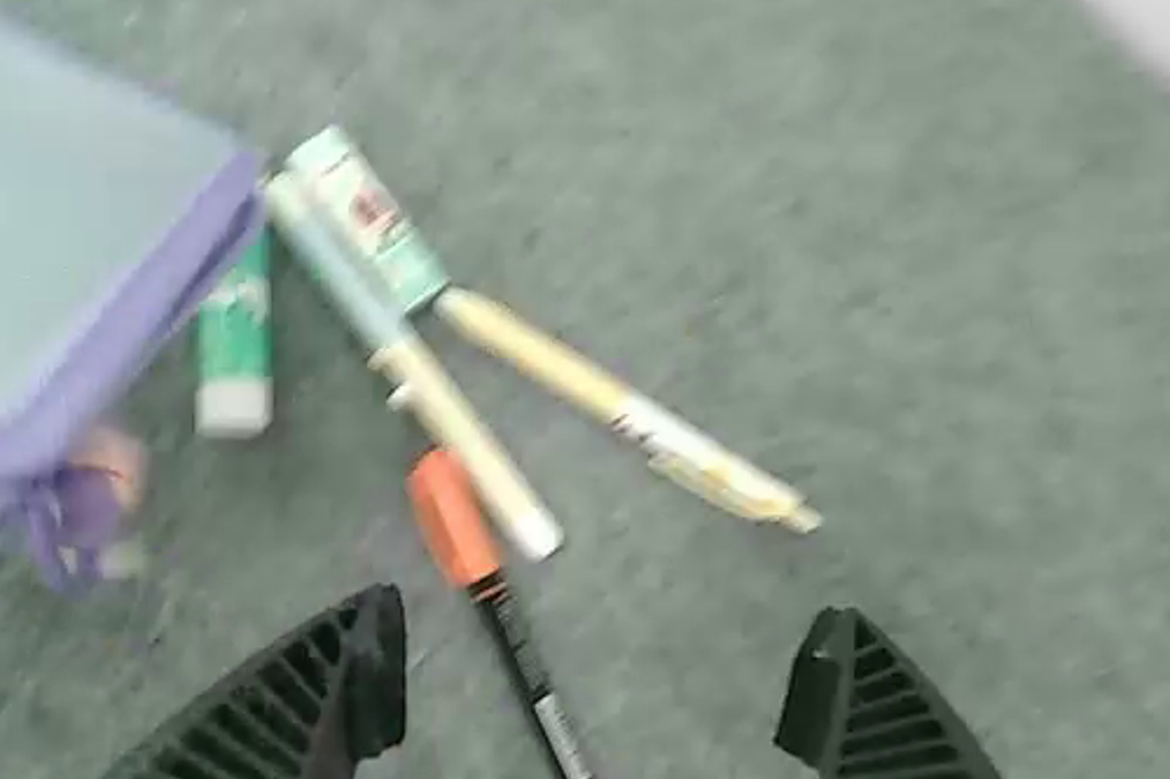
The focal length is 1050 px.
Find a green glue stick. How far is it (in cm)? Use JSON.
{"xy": [235, 347], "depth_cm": 30.4}
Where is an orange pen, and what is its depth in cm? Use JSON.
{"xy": [522, 665], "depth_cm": 32.2}
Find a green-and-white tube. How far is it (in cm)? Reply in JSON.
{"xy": [359, 218], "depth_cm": 33.1}
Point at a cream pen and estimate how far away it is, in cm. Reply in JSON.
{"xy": [632, 417], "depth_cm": 33.9}
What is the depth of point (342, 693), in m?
0.12
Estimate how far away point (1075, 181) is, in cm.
38.8
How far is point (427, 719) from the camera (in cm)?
31.6
